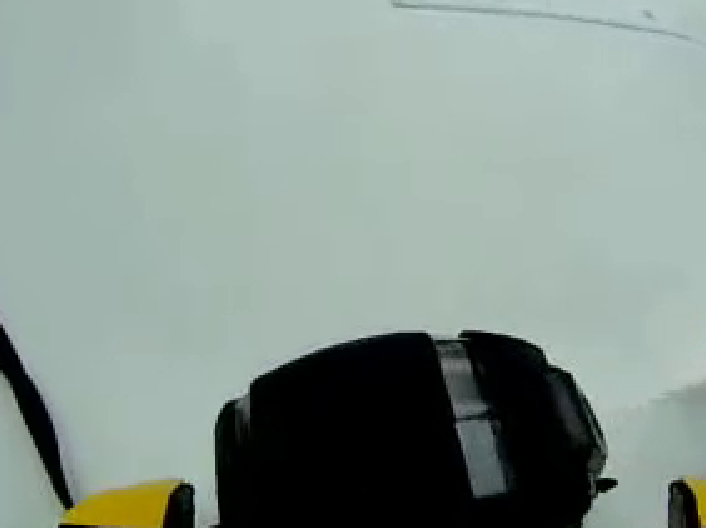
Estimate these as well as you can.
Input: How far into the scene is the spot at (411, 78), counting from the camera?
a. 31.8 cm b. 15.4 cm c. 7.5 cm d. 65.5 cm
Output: a
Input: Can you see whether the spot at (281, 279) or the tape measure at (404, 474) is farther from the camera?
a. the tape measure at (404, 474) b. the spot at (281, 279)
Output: b
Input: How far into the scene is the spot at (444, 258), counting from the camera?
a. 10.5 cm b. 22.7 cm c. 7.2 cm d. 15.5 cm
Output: b
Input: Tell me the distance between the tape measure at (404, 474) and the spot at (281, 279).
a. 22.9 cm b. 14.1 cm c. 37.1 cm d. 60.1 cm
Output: b
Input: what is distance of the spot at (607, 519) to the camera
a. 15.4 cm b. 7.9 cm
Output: a
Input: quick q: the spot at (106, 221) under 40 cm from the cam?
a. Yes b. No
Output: a
